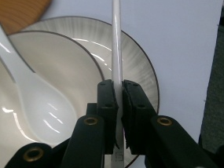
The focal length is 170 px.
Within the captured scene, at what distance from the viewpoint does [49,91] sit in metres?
0.15

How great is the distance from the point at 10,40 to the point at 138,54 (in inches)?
4.91

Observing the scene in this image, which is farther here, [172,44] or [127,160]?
[172,44]

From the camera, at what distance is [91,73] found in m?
0.14

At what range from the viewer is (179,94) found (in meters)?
0.21

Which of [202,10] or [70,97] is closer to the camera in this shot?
[70,97]

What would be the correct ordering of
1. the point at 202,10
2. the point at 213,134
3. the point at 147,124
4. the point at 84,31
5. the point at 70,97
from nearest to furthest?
the point at 147,124, the point at 70,97, the point at 84,31, the point at 202,10, the point at 213,134

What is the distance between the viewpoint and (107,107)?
7.6cm

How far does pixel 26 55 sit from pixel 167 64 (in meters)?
0.16

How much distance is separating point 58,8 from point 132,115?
22.0 cm

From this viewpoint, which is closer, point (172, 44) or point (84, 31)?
point (84, 31)

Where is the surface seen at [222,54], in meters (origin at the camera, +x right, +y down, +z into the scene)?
(0.710, -0.189, 1.135)

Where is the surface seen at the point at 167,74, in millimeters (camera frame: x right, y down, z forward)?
(69, -11, 216)

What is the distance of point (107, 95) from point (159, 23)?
0.20m

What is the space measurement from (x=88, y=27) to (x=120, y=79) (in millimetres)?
126

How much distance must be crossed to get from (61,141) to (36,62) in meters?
0.07

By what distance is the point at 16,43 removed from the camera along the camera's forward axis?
136 millimetres

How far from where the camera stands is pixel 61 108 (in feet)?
0.50

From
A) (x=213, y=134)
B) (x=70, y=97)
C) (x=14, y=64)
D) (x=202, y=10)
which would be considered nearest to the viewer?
(x=14, y=64)

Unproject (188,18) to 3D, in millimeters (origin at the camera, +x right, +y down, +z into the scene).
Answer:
(112, -96, 257)

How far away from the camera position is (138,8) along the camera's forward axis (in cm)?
25.5

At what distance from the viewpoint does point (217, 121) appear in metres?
0.95

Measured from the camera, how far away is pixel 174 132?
0.06 meters
